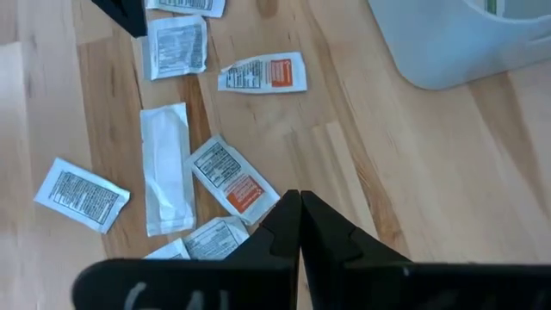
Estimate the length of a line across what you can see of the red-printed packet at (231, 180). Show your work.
Physical size: about 3.1 cm
Edge pixels: (215, 196), (249, 164)
Size in the image = sqrt((249 - 215)^2 + (196 - 164)^2) = 47 px
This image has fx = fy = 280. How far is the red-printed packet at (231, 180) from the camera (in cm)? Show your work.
Distance from the camera = focal length * physical size / size in the image = 280 * 3.1 / 47 = 18.5 cm
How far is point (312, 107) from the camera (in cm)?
19.6
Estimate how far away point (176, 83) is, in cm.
20.6
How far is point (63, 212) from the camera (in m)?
0.189
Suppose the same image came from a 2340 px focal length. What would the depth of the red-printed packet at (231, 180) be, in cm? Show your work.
Distance from the camera = focal length * physical size / size in the image = 2340 * 3.1 / 47 = 154.3 cm
